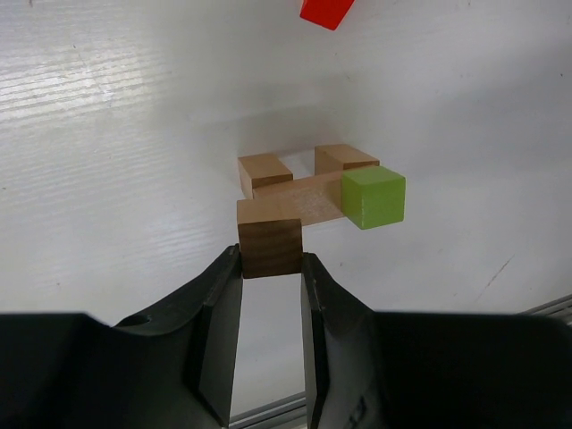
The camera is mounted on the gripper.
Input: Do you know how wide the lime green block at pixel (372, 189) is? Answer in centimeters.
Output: 3.2
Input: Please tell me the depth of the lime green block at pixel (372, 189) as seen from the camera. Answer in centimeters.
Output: 17.5
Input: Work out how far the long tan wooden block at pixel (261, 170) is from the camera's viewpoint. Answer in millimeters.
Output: 209
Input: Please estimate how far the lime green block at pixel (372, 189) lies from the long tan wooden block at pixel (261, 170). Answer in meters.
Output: 0.068
